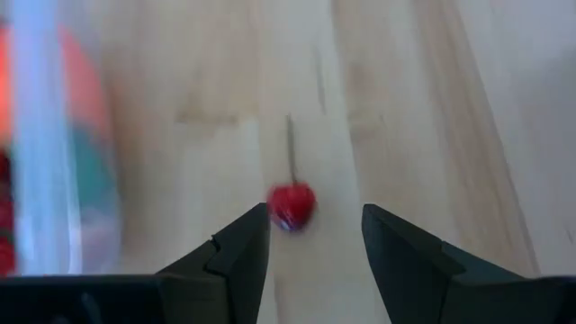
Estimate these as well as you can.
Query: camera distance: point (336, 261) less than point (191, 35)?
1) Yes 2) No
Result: 1)
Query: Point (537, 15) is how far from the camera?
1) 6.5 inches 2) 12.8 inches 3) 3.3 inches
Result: 1)
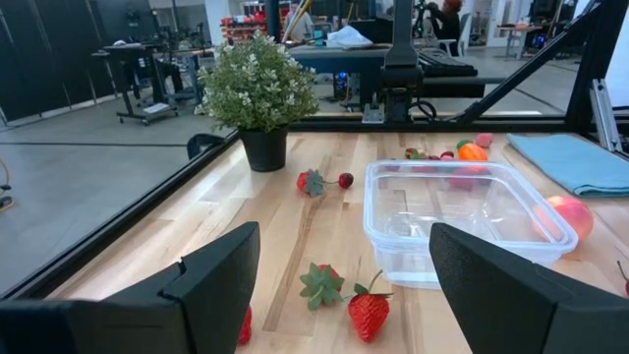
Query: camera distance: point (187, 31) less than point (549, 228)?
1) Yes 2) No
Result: 2)
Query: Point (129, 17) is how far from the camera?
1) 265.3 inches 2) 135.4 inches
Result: 2)
